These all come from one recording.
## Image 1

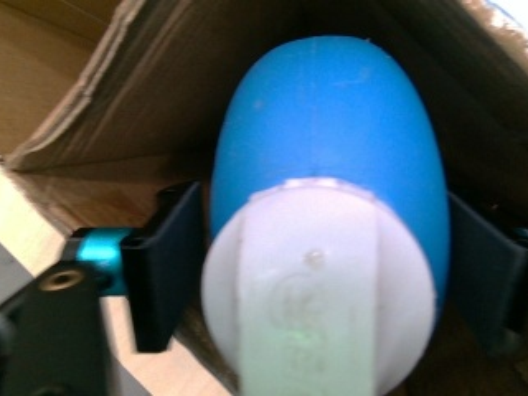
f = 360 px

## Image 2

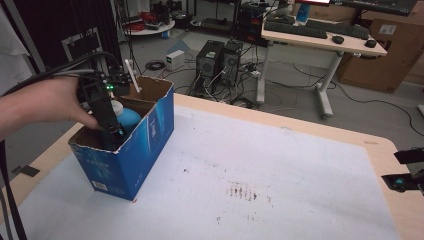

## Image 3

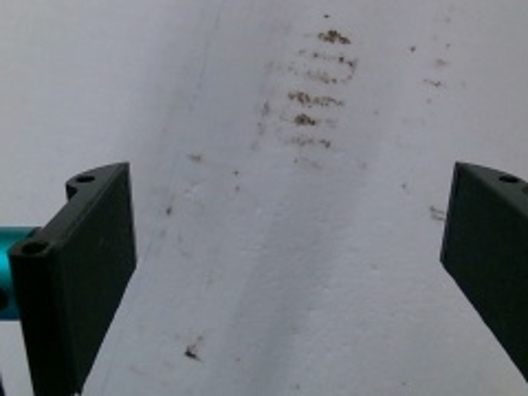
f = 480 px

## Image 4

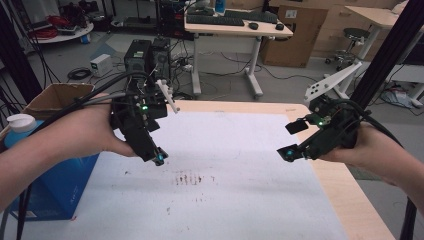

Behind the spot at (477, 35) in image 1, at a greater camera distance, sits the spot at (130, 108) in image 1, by 3 cm.
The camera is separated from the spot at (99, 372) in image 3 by 26 cm.
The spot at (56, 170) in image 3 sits 27 cm from the camera.
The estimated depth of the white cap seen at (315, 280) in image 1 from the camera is 6 cm.
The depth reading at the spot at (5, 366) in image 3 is 27 cm.
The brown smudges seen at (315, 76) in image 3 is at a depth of 25 cm.
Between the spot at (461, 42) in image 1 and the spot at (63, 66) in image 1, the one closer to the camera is the spot at (461, 42) in image 1.
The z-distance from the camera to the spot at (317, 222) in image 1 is 6 cm.
